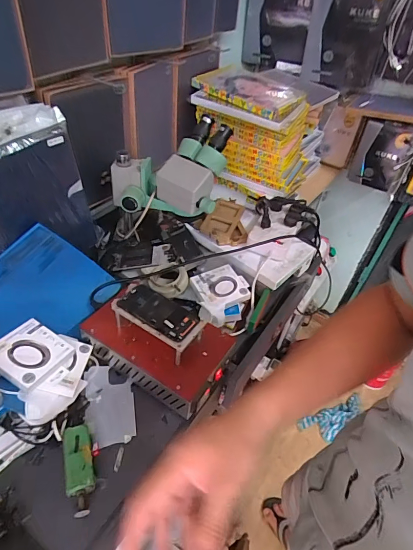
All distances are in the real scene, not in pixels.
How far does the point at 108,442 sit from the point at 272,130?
815 millimetres

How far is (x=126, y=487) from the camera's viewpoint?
0.572 meters

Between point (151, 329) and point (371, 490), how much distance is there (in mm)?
411

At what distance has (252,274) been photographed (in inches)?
34.42

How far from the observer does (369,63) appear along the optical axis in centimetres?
108.3

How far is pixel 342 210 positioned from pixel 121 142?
885 mm

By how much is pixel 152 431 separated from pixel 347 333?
39.8 cm

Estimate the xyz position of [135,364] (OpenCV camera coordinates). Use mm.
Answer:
(-129, 162, 649)

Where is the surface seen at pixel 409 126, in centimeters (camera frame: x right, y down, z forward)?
(61.6, -45.0, 109.1)

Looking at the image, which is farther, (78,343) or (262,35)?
(262,35)

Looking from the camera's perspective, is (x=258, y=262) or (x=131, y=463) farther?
(x=258, y=262)

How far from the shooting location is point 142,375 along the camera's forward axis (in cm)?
64.9

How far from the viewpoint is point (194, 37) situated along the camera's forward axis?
0.910 meters

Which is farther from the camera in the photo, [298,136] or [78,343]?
[298,136]

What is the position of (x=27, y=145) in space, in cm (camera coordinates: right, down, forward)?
(-30.9, -22.4, 62.2)

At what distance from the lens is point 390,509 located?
0.863 ft

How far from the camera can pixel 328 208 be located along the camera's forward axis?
1440 mm

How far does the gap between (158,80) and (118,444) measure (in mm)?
863

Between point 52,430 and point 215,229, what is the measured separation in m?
0.559

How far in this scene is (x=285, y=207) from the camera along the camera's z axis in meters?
0.994

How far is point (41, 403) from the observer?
1.976ft

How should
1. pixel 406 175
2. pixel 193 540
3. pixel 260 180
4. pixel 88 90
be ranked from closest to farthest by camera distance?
1. pixel 193 540
2. pixel 88 90
3. pixel 260 180
4. pixel 406 175

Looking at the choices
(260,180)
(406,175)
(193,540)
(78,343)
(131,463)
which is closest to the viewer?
(193,540)
